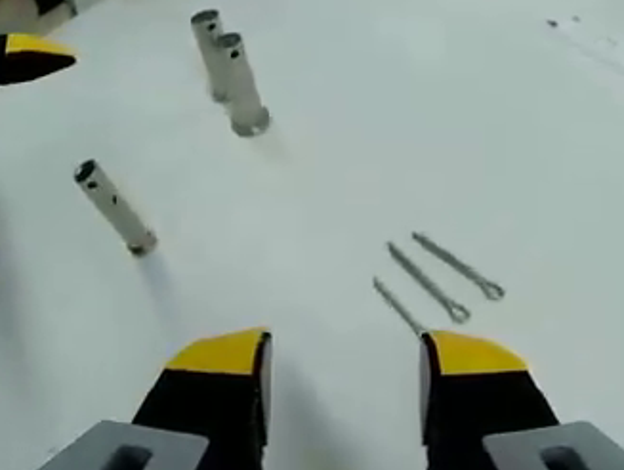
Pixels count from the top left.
The point at x=409, y=421 is at a depth of 15 centimeters.
Depth comparison of the point at x=346, y=453 and the point at x=369, y=228: the farther is the point at x=369, y=228.
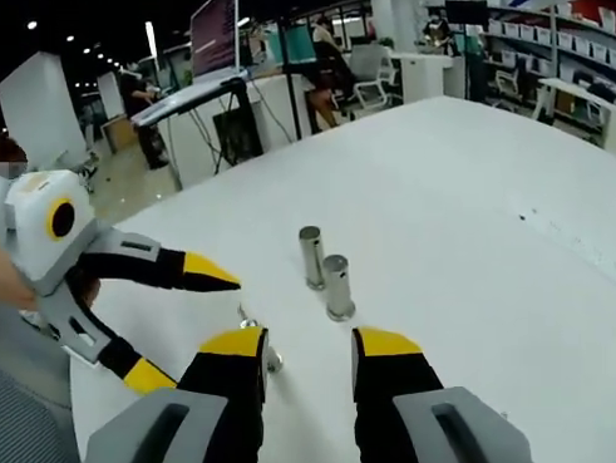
The point at x=82, y=112 is at a depth of 298 centimeters.
Depth comparison of the point at x=79, y=114 and the point at x=156, y=244: the farther is the point at x=79, y=114.
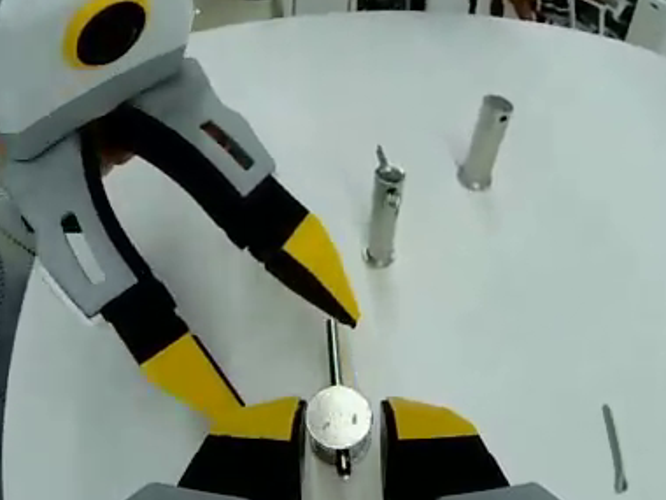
The point at x=116, y=297 is at a depth of 10 centimeters.
Depth comparison of the point at x=34, y=57 and the point at x=589, y=95: the farther is the point at x=589, y=95.
